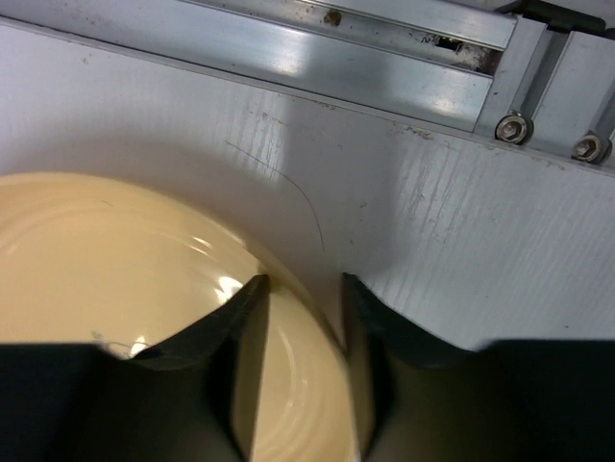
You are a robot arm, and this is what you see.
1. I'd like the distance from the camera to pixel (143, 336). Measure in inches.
roughly 6.4 inches
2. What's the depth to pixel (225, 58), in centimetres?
roughly 13.7 centimetres
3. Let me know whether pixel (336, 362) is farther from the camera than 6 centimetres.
yes
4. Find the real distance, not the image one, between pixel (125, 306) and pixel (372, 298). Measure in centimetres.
roughly 10.8 centimetres
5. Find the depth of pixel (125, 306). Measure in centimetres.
roughly 15.9 centimetres
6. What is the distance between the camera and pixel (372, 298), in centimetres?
roughly 11.1 centimetres
